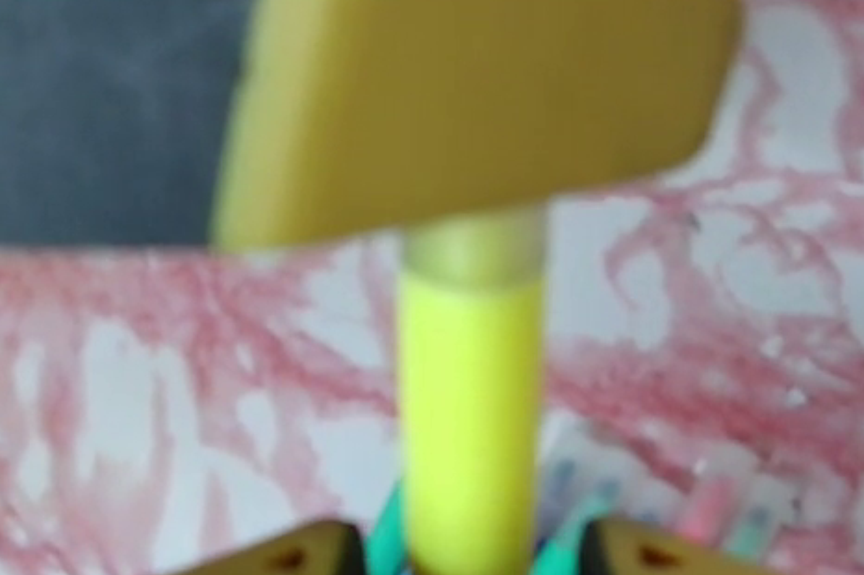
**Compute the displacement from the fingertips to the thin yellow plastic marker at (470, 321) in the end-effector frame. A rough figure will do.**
Left by 0 cm, then up by 4 cm, then back by 0 cm

